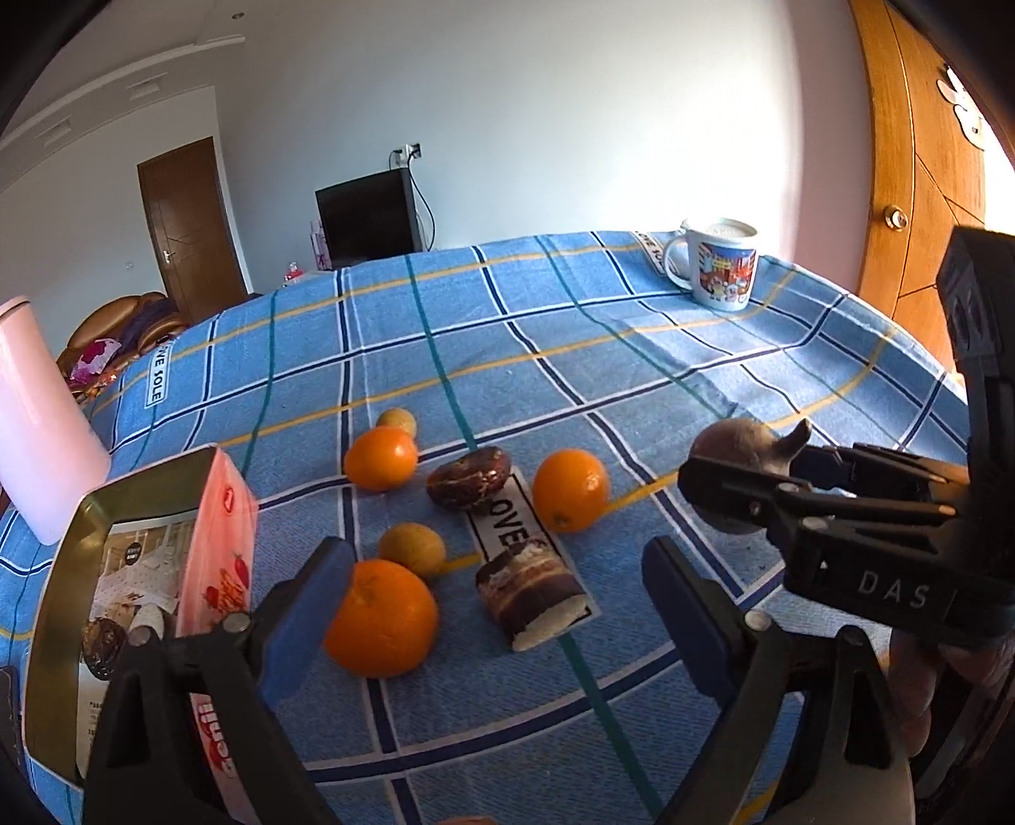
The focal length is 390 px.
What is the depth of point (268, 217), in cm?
248.7
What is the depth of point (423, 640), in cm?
12.1
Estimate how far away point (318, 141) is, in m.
1.640
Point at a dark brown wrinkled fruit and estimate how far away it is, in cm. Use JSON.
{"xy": [460, 485], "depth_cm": 17.3}
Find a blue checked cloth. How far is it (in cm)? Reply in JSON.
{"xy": [540, 344], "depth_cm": 32.0}
